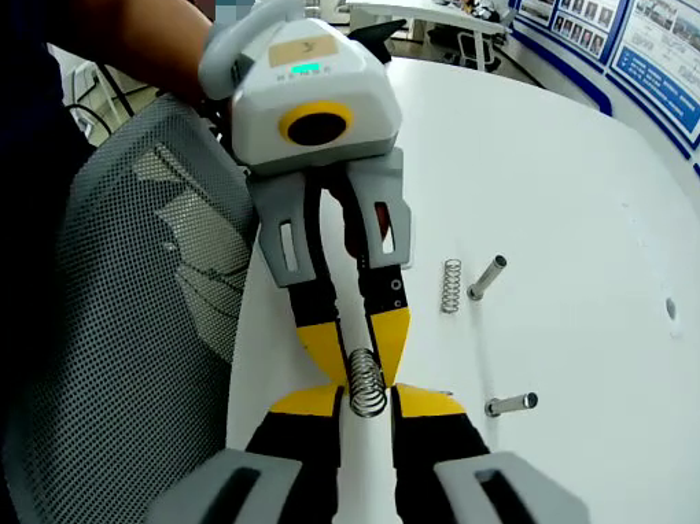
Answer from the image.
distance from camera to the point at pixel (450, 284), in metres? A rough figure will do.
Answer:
approximately 0.26m
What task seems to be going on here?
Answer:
A spring is being held between two grippers, perhaps to hand it over or to fit it together with another part.
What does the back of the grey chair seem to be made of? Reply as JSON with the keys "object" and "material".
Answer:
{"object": "chair back", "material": "mesh fabric"}
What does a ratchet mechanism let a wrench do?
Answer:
Turn a fastener in one direction without being repositioned
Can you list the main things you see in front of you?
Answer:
I see a white table with two metal springs and two metal pins, two grippers with yellow tips, a grey mesh chair, and posters on the wall.
